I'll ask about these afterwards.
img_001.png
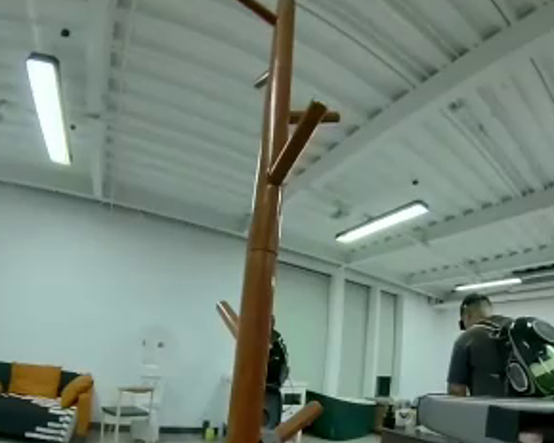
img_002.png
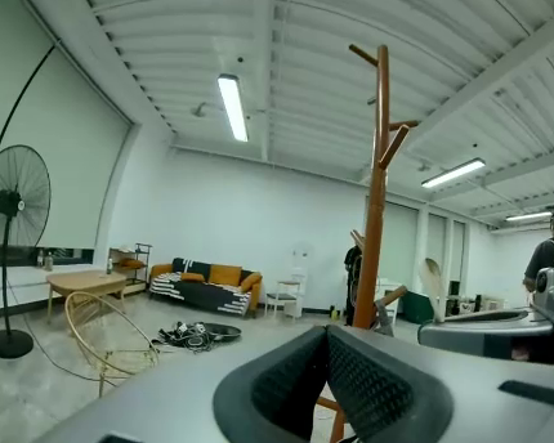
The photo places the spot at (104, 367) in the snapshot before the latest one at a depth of 3.16 m.
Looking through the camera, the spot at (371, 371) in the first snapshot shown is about 5.59 m away.
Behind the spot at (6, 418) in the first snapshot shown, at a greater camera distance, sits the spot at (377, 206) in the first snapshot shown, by 2.41 m.
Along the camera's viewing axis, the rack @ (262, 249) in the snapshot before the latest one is 0.35 m out.
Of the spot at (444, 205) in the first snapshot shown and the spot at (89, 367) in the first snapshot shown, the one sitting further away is the spot at (444, 205) in the first snapshot shown.
